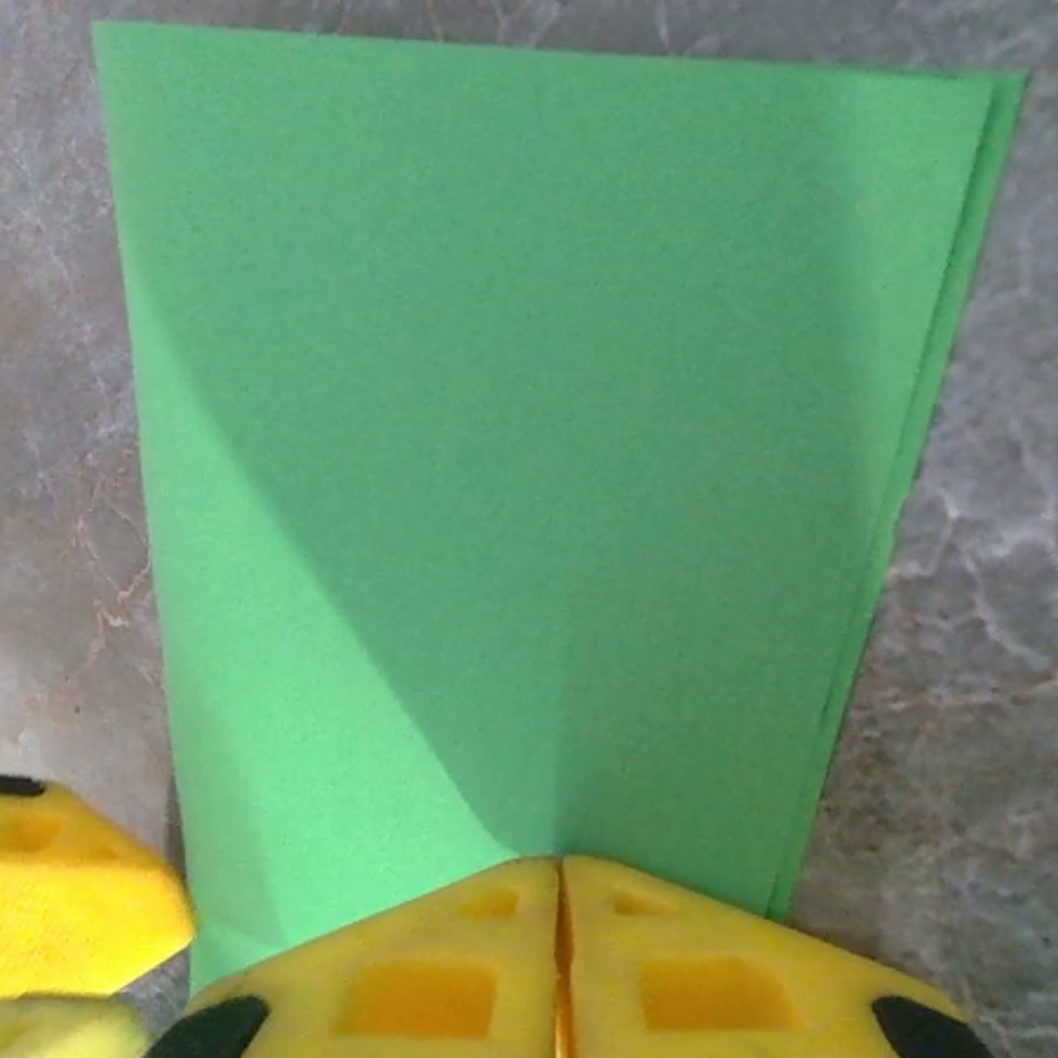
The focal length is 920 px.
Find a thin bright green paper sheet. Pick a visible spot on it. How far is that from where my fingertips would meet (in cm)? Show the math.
Where the fingertips would meet: pixel (576, 900), depth ≈ 9.3 cm
Thin bright green paper sheet: pixel (540, 357), depth ≈ 7.9 cm
Ahead = object depth − fingertip depth = 7.9 − 9.3 = -1.4 cm
Right of the fingertips ≈ -0.3 cm
Down from the fingertips ≈ -5.2 cm
Total distance = √(ahead² + right² + down²) = √((-1.4)² + (-0.3)² + (-5.2)²) = 5.4 cm
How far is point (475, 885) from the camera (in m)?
0.08
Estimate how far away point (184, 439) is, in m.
0.13
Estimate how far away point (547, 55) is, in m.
0.07
